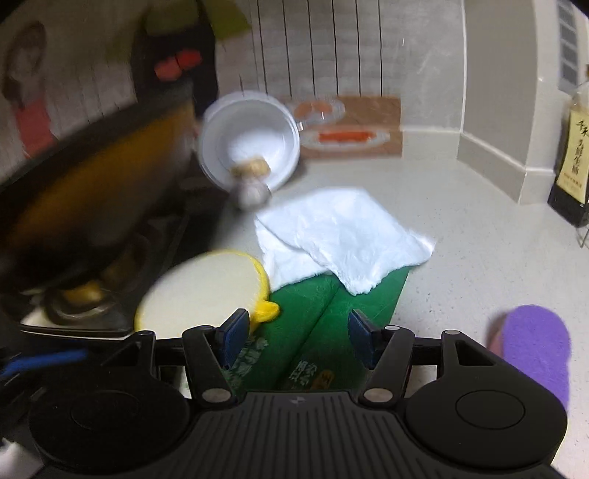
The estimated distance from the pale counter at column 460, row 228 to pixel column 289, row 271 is 22 cm.
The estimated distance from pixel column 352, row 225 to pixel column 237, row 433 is 18 cm.
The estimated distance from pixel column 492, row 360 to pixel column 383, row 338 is 4 cm.
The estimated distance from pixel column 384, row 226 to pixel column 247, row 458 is 20 cm.
